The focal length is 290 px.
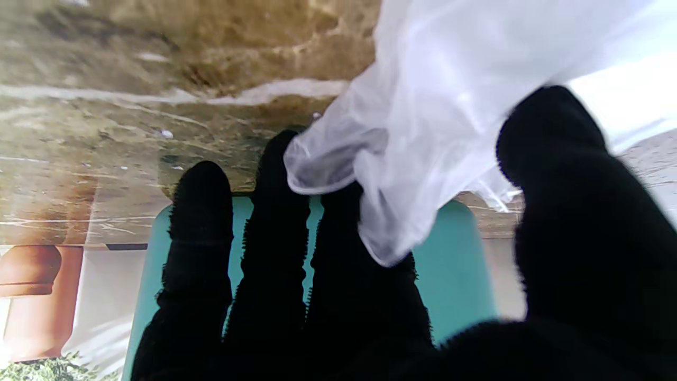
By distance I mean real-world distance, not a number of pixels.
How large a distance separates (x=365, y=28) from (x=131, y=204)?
203mm

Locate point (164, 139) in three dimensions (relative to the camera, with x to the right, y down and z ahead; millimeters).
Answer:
(-62, -19, 108)

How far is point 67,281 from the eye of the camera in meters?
0.430

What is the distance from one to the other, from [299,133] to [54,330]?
545 millimetres

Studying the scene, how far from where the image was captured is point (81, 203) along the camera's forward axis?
7.43 inches

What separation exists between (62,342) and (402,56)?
59.0 centimetres

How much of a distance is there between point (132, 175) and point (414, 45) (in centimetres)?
14.4

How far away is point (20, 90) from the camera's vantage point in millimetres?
76

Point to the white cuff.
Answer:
(423, 138)

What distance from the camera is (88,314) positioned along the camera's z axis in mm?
431

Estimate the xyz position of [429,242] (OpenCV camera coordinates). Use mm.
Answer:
(64, 34, 183)

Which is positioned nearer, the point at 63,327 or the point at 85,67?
the point at 85,67

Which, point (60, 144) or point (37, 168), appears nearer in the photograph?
point (60, 144)

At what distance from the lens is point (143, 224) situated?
27.3 cm

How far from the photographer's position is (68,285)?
42.9 centimetres

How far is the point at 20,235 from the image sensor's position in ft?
1.009

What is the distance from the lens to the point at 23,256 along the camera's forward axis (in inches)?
16.17

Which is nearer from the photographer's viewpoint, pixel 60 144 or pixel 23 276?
pixel 60 144
